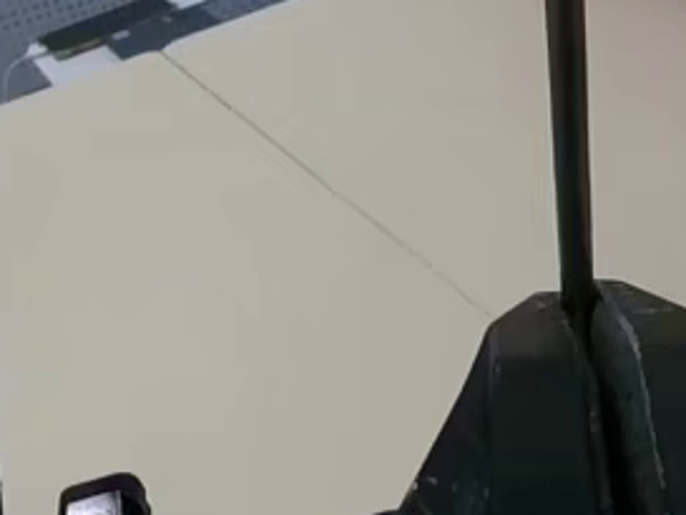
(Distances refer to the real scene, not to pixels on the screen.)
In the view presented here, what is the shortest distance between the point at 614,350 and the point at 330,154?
18.25 inches

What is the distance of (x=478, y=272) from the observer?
0.429m

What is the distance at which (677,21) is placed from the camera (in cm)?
59.5

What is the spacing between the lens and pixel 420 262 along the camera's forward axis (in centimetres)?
44.2

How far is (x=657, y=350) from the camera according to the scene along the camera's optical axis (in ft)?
0.246

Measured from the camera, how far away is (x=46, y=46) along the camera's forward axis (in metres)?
1.204

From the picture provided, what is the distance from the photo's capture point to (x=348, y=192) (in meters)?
0.503

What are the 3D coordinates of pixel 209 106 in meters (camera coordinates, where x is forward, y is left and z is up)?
(0.614, 0.079, 0.092)

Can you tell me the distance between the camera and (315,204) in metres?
0.500

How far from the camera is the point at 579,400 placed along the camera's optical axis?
0.072m

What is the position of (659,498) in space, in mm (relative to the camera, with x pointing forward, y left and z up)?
(63, -21, -16)

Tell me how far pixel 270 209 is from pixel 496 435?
43.9cm

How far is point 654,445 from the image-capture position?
6.6 centimetres

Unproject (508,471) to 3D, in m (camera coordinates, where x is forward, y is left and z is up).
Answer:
(0.066, -0.011, -0.014)
